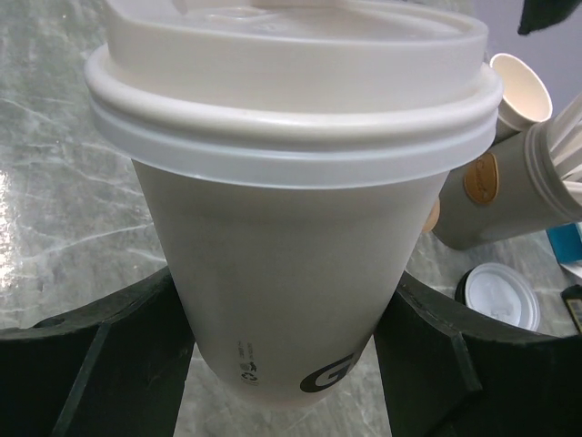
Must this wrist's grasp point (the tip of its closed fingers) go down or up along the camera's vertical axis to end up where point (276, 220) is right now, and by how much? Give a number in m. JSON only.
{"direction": "up", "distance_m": 0.018}

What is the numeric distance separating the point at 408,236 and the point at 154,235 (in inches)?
10.58

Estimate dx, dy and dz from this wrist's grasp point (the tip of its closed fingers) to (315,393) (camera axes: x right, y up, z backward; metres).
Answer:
(0.011, -0.041, 0.030)

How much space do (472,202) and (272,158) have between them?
15.17 inches

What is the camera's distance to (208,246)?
2.74 inches

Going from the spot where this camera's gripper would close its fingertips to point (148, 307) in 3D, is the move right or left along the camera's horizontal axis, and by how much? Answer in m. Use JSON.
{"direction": "left", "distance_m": 0.034}

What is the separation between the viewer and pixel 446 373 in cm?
6.9

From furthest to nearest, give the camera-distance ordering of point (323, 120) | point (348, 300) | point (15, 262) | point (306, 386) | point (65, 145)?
point (65, 145)
point (15, 262)
point (306, 386)
point (348, 300)
point (323, 120)

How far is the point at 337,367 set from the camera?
110 mm

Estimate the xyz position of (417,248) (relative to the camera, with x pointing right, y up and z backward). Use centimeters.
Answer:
(14.2, -3.7, -42.4)

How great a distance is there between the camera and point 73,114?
30.1 centimetres

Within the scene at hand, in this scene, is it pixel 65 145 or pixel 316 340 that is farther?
pixel 65 145

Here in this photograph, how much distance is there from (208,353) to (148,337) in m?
0.02

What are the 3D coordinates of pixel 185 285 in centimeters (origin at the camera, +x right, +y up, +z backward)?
(-2.8, -1.7, -8.8)

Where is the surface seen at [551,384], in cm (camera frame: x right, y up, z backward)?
(3.2, -2.1, -4.5)

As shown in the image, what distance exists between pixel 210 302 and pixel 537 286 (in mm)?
553

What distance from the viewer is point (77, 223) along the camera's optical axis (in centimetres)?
28.0

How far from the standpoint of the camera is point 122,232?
0.29 metres

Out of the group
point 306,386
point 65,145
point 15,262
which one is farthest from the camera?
point 65,145

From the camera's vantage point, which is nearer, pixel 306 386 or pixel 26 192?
pixel 306 386

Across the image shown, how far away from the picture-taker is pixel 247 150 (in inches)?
1.96

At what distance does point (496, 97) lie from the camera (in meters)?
0.06

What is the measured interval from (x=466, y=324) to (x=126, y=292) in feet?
0.28

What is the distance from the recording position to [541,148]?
0.32 m

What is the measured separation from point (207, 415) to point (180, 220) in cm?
27.0

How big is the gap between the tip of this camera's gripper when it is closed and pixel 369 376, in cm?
25.6

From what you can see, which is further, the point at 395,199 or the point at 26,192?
the point at 26,192
